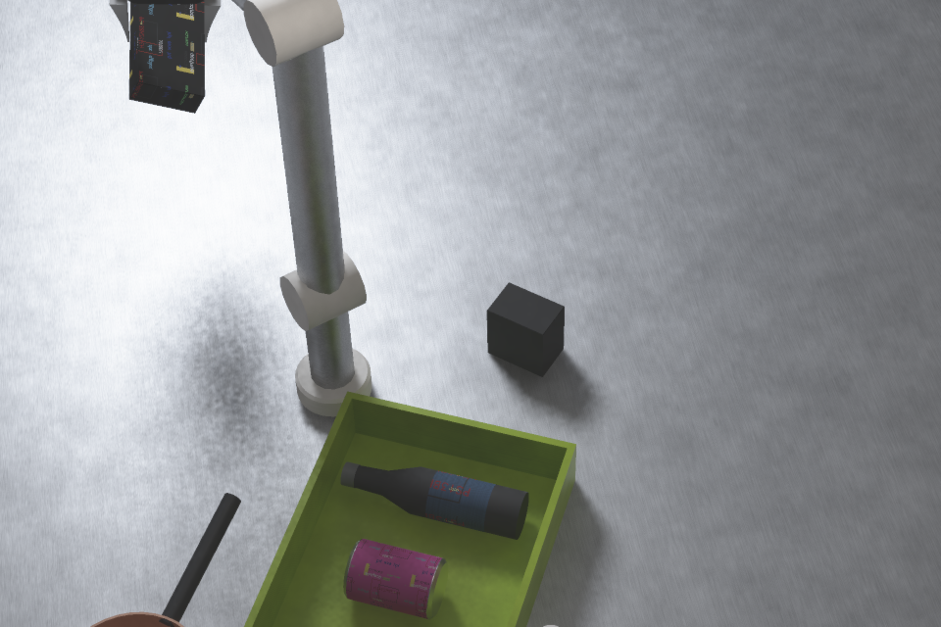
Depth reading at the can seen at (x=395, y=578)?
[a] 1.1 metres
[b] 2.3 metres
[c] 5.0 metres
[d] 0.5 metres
[b]
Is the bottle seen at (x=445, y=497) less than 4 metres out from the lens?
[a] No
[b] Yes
[b]
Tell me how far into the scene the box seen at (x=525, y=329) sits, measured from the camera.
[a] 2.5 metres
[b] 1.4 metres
[a]
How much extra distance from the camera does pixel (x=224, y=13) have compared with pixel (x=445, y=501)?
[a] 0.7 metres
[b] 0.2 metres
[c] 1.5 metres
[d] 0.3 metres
[a]
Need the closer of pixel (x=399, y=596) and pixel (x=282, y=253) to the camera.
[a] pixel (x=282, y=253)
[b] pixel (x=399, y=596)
[b]
